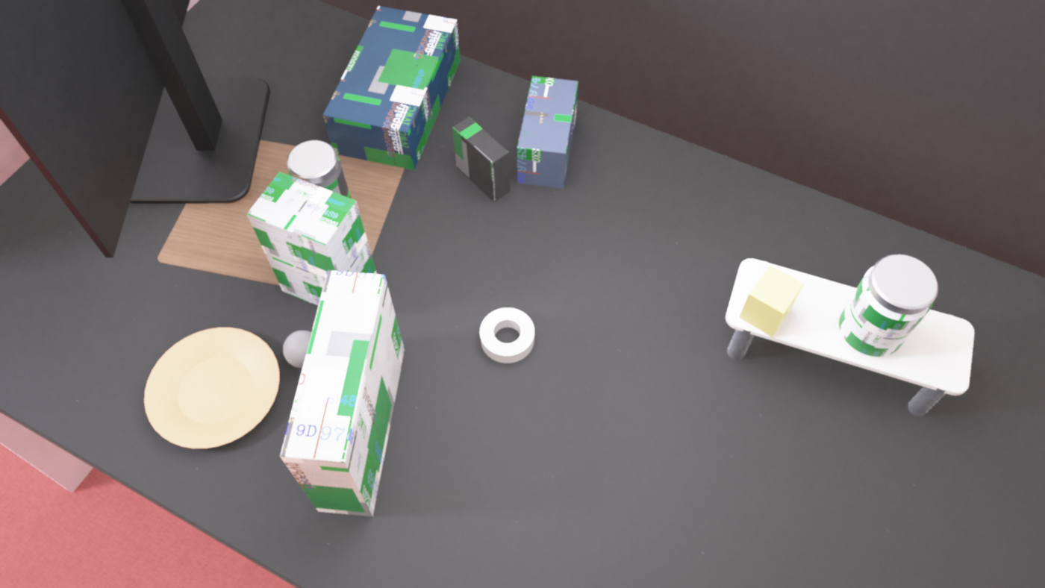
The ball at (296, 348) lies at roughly 0.953 metres from the camera.
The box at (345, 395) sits 0.788 metres from the camera.
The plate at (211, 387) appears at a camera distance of 0.968 metres.
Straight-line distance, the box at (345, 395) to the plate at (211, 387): 0.262 metres.
